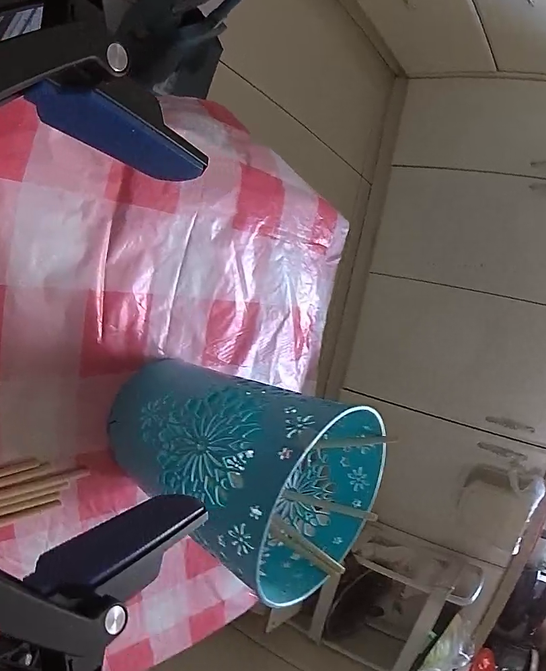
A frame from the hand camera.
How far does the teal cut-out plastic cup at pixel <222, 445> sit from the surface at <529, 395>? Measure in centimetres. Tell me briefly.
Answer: Looks like 101.0 cm.
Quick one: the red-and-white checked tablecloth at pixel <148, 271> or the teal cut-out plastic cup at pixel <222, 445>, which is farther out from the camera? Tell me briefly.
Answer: The red-and-white checked tablecloth, it's more distant.
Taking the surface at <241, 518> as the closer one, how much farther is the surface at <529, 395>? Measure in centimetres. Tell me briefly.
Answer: 74.9 cm behind.
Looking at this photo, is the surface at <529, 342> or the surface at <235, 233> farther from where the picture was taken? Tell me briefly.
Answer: The surface at <529, 342> is deeper.
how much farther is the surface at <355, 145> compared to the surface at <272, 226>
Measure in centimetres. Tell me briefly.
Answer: 83.5 cm farther.
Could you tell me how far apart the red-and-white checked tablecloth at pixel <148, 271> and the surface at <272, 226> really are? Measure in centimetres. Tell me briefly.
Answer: Approximately 12.7 cm.
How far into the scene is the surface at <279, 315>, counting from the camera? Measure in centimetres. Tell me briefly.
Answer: Depth: 39.3 cm.
